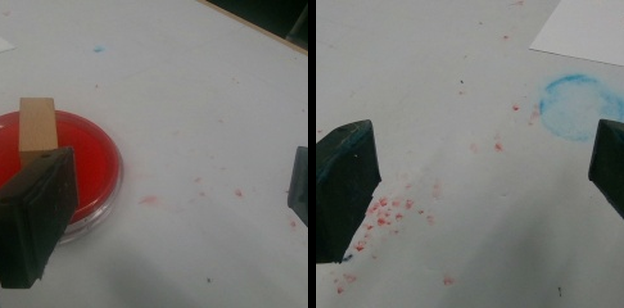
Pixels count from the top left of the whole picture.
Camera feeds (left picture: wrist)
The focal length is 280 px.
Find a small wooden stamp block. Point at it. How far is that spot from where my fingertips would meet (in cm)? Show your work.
Where the fingertips would meet: pixel (183, 169), depth ≈ 11.2 cm
Small wooden stamp block: pixel (36, 125), depth ≈ 12.0 cm
Ahead = object depth - fingertip depth = 12.0 - 11.2 = 0.8 cm
Right of the fingertips ≈ -6.3 cm
Down from the fingertips ≈ -1.9 cm
Distance = √(ahead² + right² + down²) = √(0.8² + (-6.3)² + (-1.9)²) = 6.6 cm
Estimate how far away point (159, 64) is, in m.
0.268
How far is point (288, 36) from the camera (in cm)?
155.5
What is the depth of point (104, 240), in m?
0.131
